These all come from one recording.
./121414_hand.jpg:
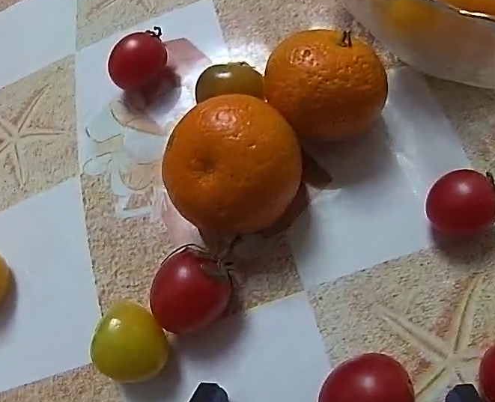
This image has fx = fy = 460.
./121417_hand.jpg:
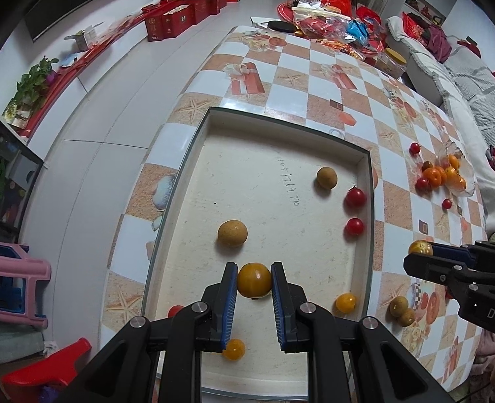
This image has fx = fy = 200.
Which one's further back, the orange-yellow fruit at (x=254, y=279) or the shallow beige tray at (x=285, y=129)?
The shallow beige tray

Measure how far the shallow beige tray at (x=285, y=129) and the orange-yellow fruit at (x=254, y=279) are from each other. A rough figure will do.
Approx. 184 mm

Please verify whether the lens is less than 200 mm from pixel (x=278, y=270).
Yes

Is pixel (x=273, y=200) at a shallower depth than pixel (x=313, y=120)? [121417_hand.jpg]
Yes

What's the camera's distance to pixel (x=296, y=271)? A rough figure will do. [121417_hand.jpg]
Approx. 194 mm

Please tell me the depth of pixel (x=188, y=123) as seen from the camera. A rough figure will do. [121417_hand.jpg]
Approx. 248 mm

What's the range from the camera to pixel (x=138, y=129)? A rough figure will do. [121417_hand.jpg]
Approx. 922 mm

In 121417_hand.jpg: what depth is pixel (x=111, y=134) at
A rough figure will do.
Approx. 906 mm

